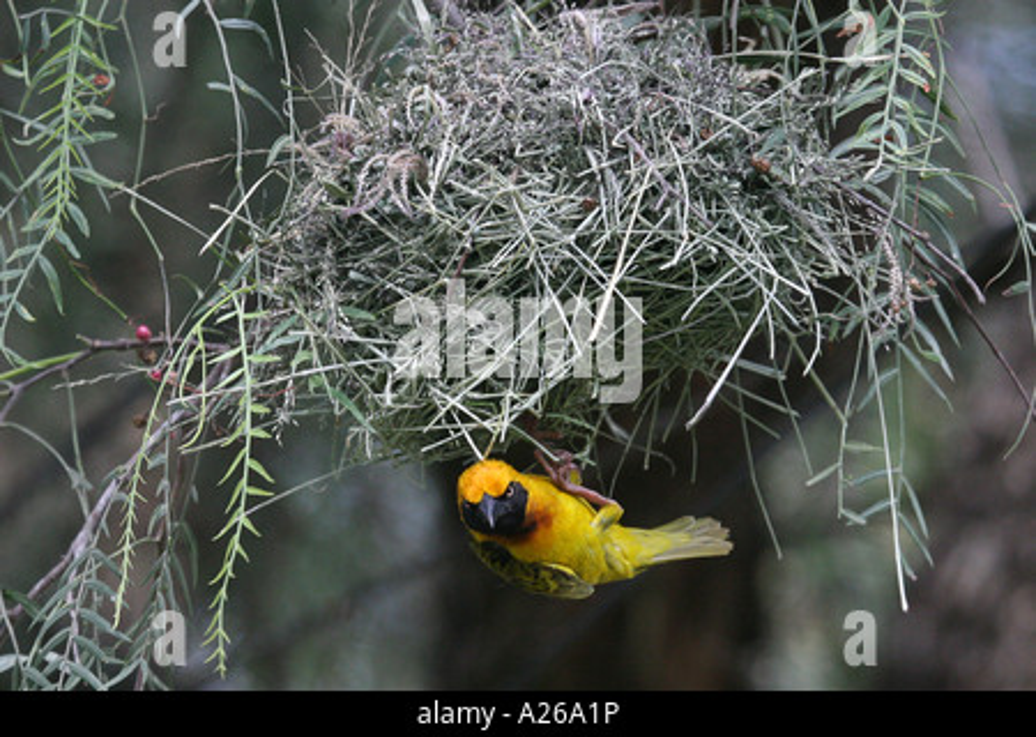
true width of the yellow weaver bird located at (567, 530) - 2 inches
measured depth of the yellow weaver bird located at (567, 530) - 29 inches
